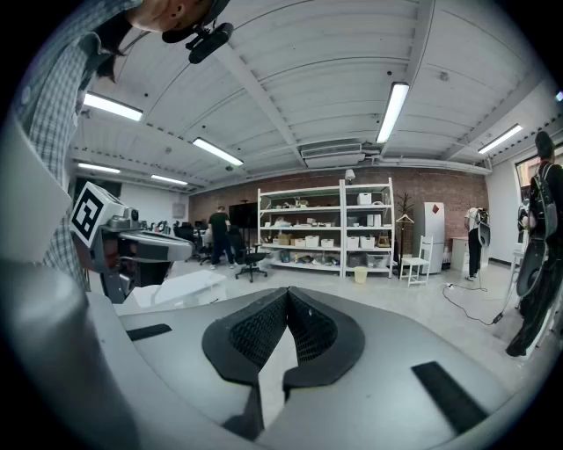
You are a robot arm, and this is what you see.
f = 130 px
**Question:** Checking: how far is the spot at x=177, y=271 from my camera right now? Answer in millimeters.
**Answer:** 2560 millimeters

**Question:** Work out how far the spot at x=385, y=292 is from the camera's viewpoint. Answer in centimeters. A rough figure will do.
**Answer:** 170 centimeters

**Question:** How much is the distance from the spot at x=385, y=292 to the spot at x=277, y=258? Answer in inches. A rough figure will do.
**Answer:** 91 inches

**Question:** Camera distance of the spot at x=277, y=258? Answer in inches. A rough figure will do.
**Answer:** 124 inches

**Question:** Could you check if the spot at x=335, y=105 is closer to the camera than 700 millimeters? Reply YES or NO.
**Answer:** NO

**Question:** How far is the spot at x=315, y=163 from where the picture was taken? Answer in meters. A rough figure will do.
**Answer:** 2.98 meters

